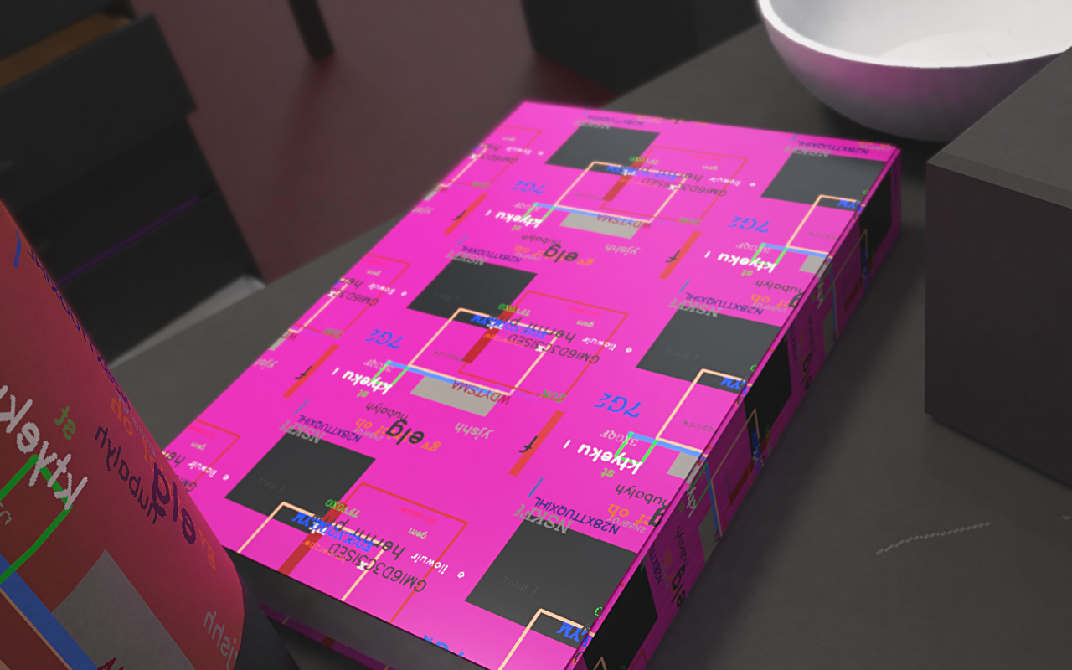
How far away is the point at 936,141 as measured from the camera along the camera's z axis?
328 mm

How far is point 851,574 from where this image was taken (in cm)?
23.0

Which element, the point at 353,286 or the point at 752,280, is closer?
the point at 752,280

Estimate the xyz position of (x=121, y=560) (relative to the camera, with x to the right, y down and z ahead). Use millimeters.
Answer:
(-63, 35, 168)

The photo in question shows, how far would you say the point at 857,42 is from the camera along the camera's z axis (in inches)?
14.79

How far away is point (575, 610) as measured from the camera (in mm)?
205

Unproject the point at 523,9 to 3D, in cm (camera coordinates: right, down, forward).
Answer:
(-2.5, -67.1, 227.0)

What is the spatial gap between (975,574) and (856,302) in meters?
0.088

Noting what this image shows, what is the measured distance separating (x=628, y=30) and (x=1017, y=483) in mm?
1810

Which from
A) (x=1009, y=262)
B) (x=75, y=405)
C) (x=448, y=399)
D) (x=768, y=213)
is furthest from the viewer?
(x=768, y=213)

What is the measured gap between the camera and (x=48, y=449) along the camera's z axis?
0.154 metres

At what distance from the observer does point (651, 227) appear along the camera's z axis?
0.955ft

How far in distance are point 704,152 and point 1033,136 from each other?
0.115 metres

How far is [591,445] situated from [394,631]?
5.6 centimetres

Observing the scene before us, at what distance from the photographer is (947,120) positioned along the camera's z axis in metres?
0.305

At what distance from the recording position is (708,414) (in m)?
0.235

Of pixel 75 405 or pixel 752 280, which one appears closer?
pixel 75 405

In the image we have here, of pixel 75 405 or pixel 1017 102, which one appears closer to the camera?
pixel 75 405

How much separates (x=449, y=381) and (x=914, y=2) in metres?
0.230

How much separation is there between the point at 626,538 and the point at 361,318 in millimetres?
107

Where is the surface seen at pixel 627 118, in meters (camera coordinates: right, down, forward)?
(0.028, -0.066, 0.336)

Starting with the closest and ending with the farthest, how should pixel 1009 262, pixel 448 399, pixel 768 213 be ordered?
pixel 1009 262 < pixel 448 399 < pixel 768 213

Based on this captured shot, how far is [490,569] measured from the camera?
217 mm
